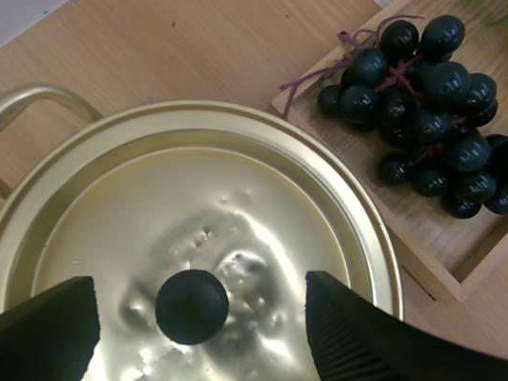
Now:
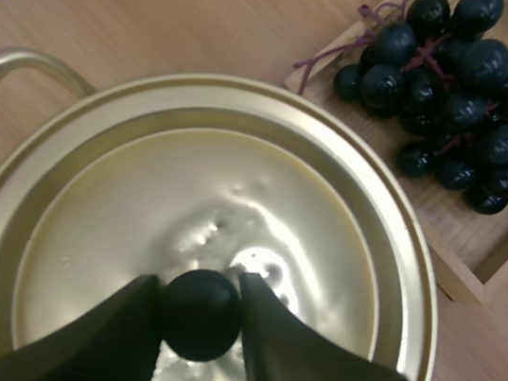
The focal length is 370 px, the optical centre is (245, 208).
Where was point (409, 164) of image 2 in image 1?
[388, 173]
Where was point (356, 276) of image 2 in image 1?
[331, 274]
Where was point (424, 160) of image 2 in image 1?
[401, 170]
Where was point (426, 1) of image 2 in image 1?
[396, 28]
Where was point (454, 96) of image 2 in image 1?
[423, 112]
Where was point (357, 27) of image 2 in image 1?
[337, 51]
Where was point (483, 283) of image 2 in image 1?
[460, 282]
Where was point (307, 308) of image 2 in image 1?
[287, 302]
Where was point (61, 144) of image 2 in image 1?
[72, 163]
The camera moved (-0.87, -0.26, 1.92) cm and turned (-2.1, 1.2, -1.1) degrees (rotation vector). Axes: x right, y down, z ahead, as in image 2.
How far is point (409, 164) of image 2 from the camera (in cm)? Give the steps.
Match in image 1: (388, 173)
Lens distortion: small
Without the rotation = (388, 173) rotated by (2.1, -1.2, 1.1) degrees = (380, 162)
Shift in x = 380 - 409 = -29 px
Pixels from centre = 380 - 245 = 135 px
Depth = (focal length × move right - pixels from centre × move ahead) / shift = (370 × (-0.87) - 135 × 1.92) / (-29) = (-321.9 - 259.2) / (-29) = -581.1 / (-29) = 20.0 cm
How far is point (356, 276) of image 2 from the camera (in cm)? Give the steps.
Match in image 1: (331, 274)
Lens distortion: small
Without the rotation = (331, 274) rotated by (2.1, -1.2, 1.1) degrees = (321, 261)
Shift in x = 321 - 356 = -35 px
Pixels from centre = 321 - 245 = 76 px
Depth = (focal length × move right - pixels from centre × move ahead) / shift = (370 × (-0.87) - 76 × 1.92) / (-35) = (-321.9 - 145.92) / (-35) = -467.82 / (-35) = 13.4 cm
